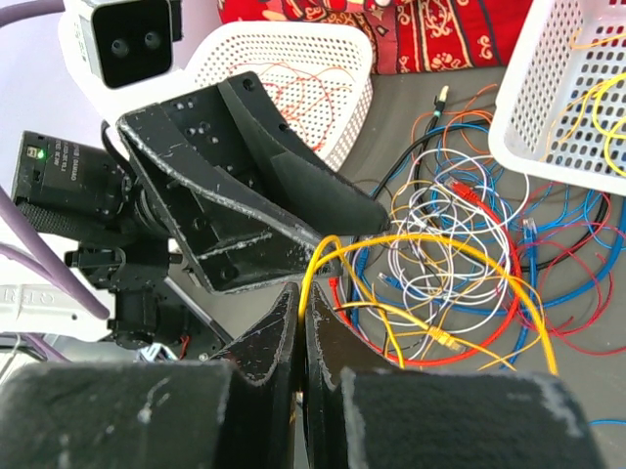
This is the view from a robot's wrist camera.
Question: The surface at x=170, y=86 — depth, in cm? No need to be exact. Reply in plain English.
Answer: The distance from the camera to the surface at x=170, y=86 is 21 cm.

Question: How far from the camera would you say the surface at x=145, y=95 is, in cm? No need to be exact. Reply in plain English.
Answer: In this image, the depth of the surface at x=145, y=95 is roughly 20 cm.

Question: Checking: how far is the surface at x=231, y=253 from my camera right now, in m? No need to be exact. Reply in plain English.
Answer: The depth of the surface at x=231, y=253 is 0.20 m.

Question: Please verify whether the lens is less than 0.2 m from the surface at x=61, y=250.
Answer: nope

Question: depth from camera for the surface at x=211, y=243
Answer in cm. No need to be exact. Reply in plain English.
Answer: The camera is separated from the surface at x=211, y=243 by 20 cm.

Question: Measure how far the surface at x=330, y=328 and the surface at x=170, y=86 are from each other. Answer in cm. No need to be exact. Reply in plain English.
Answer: The surface at x=330, y=328 and the surface at x=170, y=86 are 18 cm apart.

